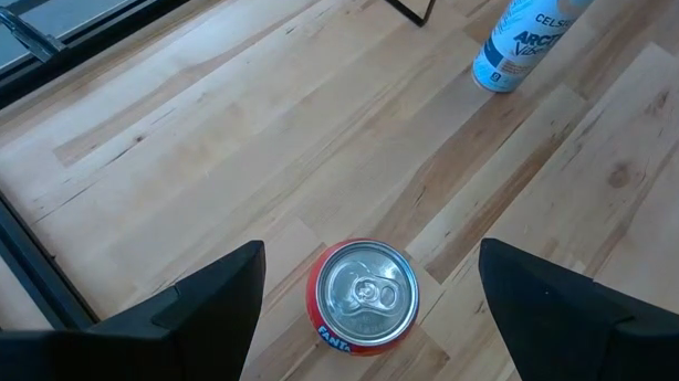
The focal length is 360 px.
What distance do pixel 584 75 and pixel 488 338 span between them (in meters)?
0.325

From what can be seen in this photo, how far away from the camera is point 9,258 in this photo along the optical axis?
0.903ft

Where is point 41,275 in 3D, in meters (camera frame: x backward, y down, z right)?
(-0.274, 0.066, -0.231)

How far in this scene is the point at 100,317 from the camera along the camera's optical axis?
28.1cm

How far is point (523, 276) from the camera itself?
0.269 feet

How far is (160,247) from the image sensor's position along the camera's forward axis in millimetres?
305

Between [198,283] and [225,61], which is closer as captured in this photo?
[198,283]

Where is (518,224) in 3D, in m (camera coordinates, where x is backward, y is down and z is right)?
(-0.339, 0.033, 0.170)

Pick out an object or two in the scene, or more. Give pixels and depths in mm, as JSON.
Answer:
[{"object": "orange Fanta can", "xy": [362, 295], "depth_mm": 186}]

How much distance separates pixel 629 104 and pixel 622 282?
21.0 cm

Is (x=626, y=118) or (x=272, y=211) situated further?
(x=626, y=118)

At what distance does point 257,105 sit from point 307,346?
0.233 meters

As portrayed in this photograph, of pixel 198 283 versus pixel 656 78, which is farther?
pixel 656 78

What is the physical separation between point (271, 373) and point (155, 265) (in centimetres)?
13.2

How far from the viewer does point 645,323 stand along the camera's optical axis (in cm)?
5.8

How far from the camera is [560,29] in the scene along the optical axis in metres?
0.304

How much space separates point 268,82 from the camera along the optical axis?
0.375m

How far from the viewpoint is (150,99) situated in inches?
14.02
